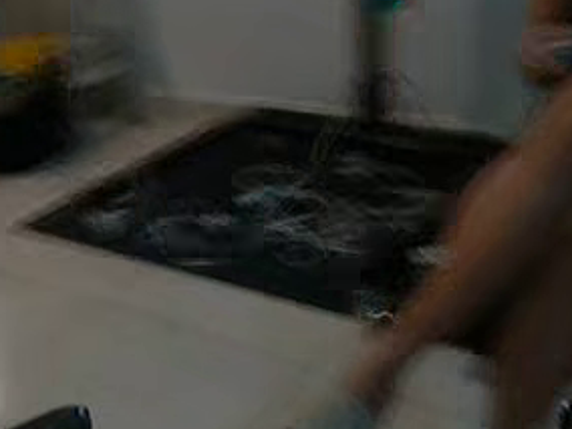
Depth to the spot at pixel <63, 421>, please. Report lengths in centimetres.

Estimated at 10.0cm.

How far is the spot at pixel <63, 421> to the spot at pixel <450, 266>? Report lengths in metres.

Around 0.915m.

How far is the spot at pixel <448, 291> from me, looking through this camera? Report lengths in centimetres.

Maybe 97.9cm.

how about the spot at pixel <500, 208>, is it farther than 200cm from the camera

no

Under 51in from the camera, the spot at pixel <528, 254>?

yes

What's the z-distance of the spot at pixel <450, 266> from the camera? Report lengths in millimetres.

I'd estimate 986mm.

